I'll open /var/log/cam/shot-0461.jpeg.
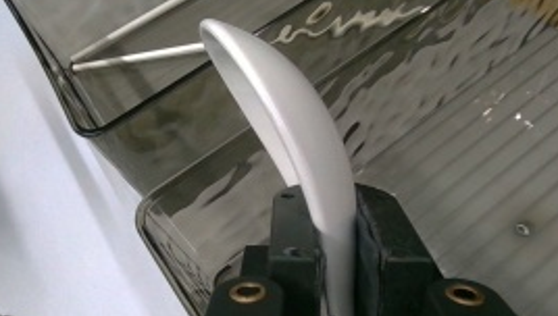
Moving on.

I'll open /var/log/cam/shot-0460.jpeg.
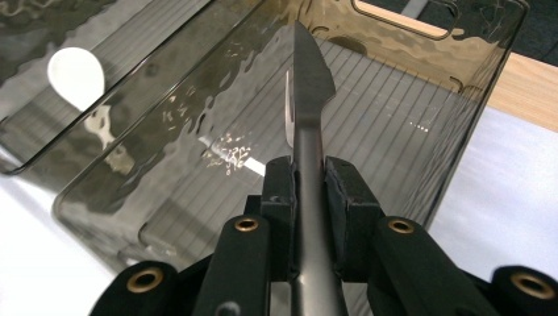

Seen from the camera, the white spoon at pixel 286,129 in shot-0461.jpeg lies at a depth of 9.3 cm.
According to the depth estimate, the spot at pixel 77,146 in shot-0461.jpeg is 27.8 cm from the camera.
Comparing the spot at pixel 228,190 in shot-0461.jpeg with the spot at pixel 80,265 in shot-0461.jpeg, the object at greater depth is the spot at pixel 80,265 in shot-0461.jpeg.
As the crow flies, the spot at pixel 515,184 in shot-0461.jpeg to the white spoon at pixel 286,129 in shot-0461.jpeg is 16.5 cm.
